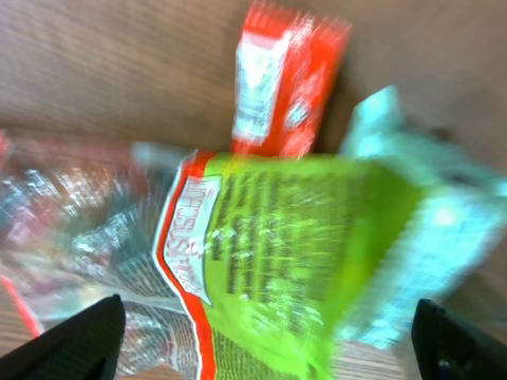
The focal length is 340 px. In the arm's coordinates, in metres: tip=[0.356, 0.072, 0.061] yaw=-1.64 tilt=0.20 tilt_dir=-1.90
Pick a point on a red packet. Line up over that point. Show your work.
Red packet: at (290, 43)
Spot straight below the gripper: (239, 194)
Gap right in the image ≈ 0.020 m
Gap up in the image ≈ 0.065 m
Image right, in the arm's axes = (cos(yaw), sin(yaw)) = (cos(-1.64), sin(-1.64)) = (-0.069, -0.998)
Image up, in the arm's axes = (-sin(yaw), cos(yaw)) = (0.998, -0.069)
Move = gap right * image right + gap up * image up = 0.020 * (-0.069, -0.998) + 0.065 * (0.998, -0.069) = (0.063, -0.024) m
Goal = tip + move = (0.356, 0.072) + (0.063, -0.024) = (0.419, 0.048) m
Length of the move = sqrt(0.063^2 + (-0.024)^2) = 0.067 m
Lined up before moving (within 0.02 m)? 0.067 >= 0.02, so no
